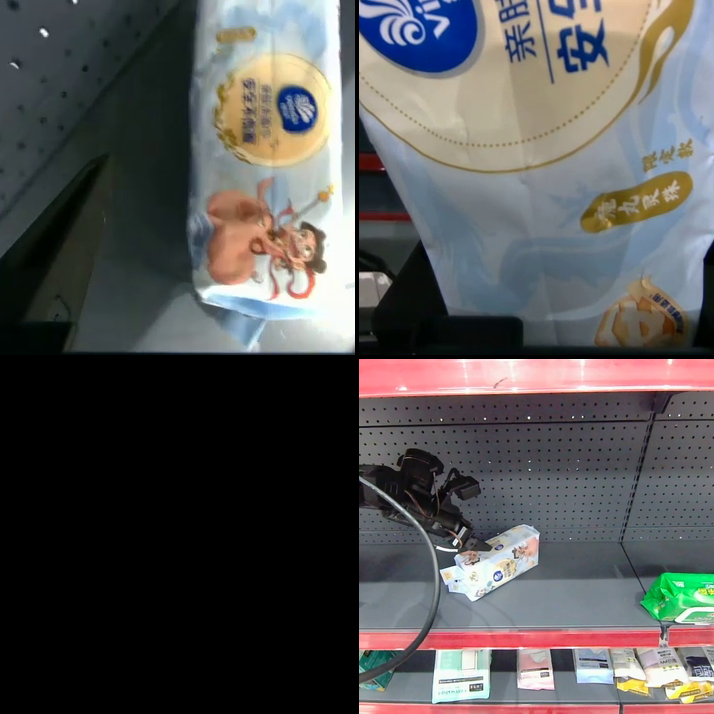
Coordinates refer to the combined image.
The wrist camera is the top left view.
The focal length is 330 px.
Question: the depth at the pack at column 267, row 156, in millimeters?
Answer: 155 mm from the camera.

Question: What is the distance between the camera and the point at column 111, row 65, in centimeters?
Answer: Looks like 27.6 cm.

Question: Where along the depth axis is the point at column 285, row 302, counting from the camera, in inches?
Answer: Close to 6.0 in.

